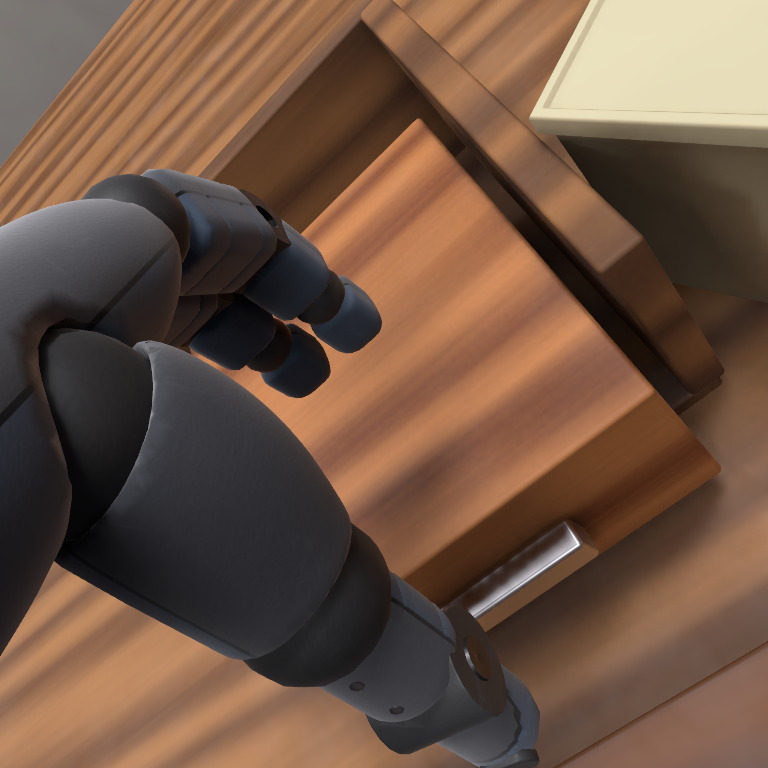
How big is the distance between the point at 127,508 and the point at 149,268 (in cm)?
3.6

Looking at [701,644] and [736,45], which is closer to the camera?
[736,45]

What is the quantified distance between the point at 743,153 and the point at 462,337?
100 millimetres

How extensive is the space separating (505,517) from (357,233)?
0.142m

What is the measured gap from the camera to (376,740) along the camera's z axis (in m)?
0.308

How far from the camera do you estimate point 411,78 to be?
1.110ft

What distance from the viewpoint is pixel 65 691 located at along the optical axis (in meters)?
0.455

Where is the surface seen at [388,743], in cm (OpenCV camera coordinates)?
(0.1, 5.5, 10.6)

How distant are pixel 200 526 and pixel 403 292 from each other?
201 millimetres

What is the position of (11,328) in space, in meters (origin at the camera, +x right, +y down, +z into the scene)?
(-0.036, -0.005, 0.066)

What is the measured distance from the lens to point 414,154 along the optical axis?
29.1cm

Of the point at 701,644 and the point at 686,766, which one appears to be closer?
the point at 686,766

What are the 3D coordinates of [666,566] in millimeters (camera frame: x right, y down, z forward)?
(108, 70, 262)

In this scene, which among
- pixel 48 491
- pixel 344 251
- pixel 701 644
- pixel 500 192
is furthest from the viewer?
pixel 500 192

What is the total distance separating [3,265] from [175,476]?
0.097 ft

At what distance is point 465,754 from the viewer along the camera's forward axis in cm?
11.2

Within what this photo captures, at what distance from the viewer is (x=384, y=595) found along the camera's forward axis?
91mm

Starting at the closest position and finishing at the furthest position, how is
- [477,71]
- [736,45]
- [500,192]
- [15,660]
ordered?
[736,45] → [500,192] → [477,71] → [15,660]

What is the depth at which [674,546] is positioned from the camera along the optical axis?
26.3 cm

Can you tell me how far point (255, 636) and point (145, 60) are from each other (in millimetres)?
860

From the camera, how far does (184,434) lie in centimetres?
7.1

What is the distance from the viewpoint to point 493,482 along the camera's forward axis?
21.1 cm

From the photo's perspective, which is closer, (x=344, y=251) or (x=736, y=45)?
(x=736, y=45)
